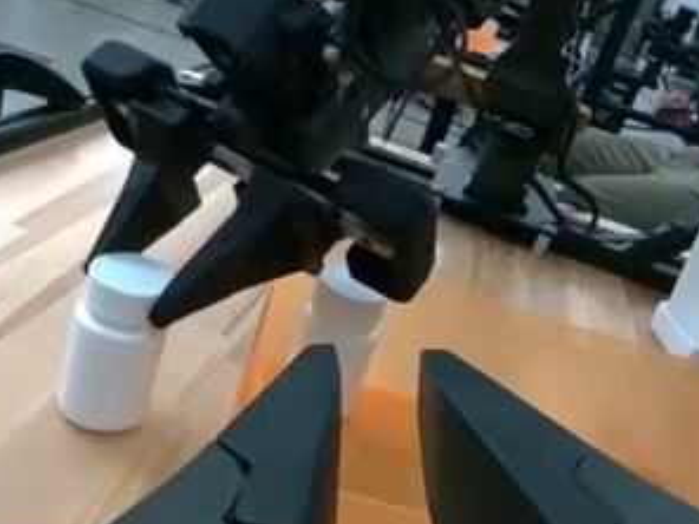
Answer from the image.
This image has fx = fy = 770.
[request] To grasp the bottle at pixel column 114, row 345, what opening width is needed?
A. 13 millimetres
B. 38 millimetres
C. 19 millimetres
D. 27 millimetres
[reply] B
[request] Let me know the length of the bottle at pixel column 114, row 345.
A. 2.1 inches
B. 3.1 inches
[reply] B
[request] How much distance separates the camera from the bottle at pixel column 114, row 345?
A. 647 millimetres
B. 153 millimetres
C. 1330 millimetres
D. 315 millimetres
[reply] D
